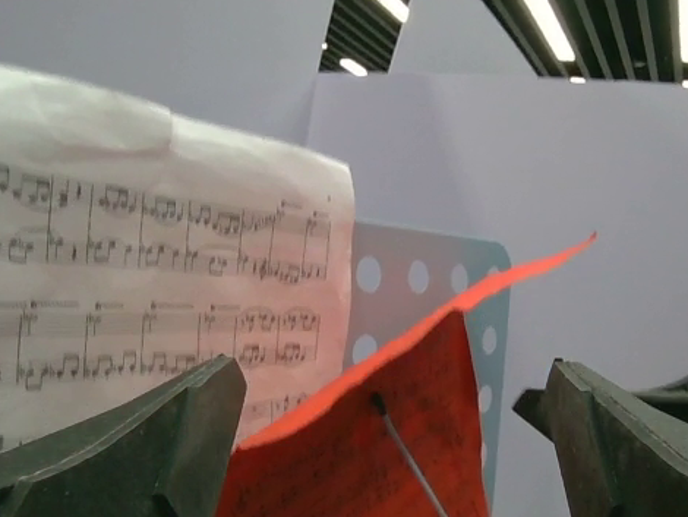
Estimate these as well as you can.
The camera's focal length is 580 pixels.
* **the white sheet music at [136, 267] left or right of hand:** Left.
* **the white sheet music at [136, 267] along-axis distance ahead of gripper:** 6.2 centimetres.
